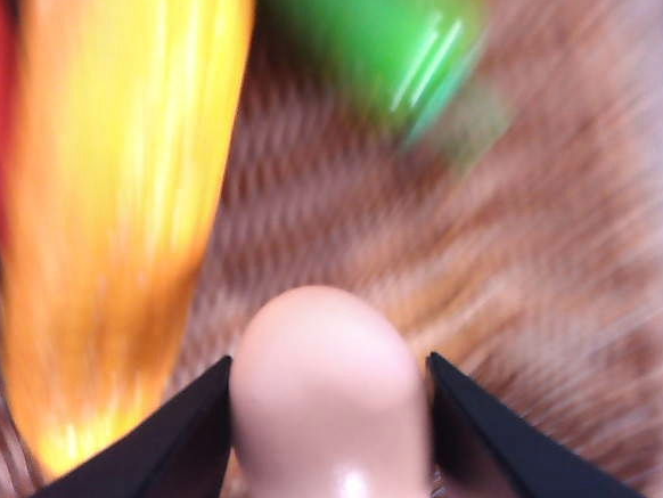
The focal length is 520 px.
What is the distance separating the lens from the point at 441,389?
0.11 metres

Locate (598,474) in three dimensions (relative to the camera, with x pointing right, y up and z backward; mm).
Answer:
(39, -33, -75)

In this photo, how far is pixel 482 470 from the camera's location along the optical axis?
0.288 feet

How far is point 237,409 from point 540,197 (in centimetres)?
13.5

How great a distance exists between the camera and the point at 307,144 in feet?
0.55

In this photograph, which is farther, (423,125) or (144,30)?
(423,125)

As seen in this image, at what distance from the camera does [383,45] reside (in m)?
0.13

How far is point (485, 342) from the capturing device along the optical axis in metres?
0.19

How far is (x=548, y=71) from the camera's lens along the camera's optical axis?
0.18 metres

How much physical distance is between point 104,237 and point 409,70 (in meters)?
0.09

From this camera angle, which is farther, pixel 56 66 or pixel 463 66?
pixel 463 66

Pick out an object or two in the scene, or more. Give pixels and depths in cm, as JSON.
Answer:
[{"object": "egg", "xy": [330, 402], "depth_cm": 9.8}]

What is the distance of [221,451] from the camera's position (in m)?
0.11

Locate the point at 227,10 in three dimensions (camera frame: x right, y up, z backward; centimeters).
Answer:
(-2.6, 5.9, -12.8)

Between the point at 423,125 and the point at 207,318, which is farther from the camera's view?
the point at 207,318

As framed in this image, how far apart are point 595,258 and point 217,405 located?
15.5 centimetres

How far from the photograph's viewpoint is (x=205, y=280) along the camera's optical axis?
0.553 feet

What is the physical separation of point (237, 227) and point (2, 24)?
0.08 meters
